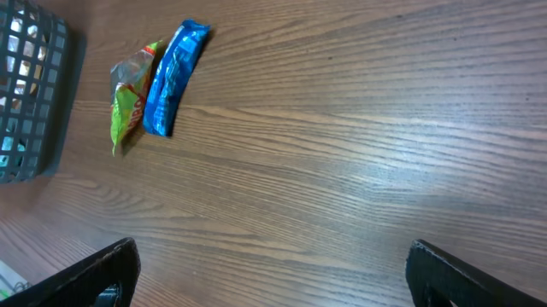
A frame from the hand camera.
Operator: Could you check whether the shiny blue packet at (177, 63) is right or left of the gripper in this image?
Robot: Left.
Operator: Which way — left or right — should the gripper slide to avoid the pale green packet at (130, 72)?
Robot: Right.
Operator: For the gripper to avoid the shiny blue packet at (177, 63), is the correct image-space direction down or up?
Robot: Down.
